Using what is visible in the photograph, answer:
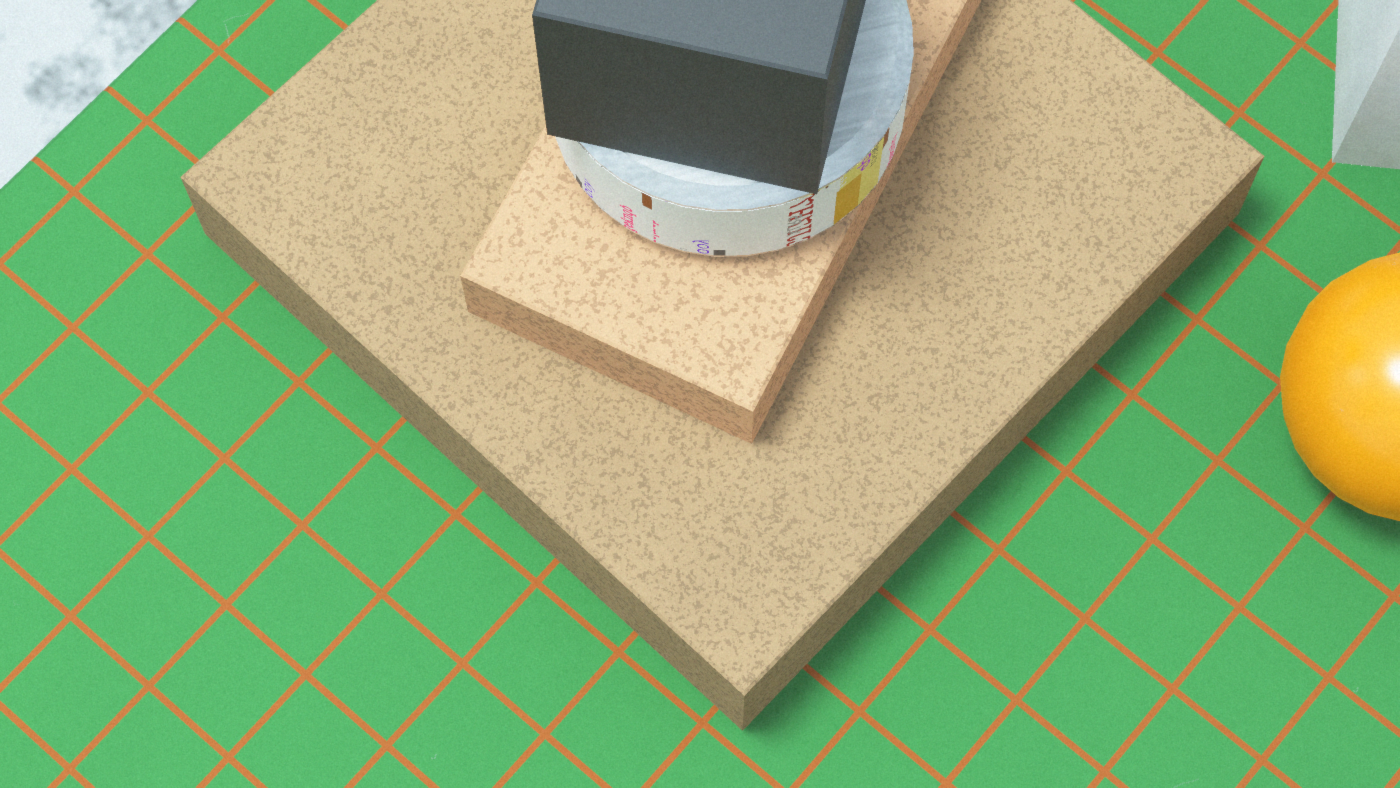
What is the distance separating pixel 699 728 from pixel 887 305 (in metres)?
0.113

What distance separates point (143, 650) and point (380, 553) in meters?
0.062

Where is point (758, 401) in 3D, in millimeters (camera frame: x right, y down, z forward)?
(14, 2, 626)

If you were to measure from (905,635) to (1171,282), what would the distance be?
0.383ft

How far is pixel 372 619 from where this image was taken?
670 mm

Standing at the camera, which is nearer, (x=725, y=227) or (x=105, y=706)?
(x=725, y=227)

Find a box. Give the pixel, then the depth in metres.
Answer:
(877, 393), 0.652 metres

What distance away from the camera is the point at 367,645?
66.8 cm

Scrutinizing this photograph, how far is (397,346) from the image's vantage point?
656 millimetres

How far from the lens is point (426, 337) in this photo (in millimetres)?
657

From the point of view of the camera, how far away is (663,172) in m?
0.607

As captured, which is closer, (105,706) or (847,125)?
(847,125)

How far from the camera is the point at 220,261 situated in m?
0.704

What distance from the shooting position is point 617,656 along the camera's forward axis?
667 mm

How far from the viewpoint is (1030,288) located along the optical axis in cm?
66.1

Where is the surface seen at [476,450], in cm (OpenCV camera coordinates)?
(-5.3, 1.4, 64.9)

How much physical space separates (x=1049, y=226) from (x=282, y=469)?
0.201 metres

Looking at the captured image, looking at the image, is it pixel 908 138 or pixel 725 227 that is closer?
pixel 725 227
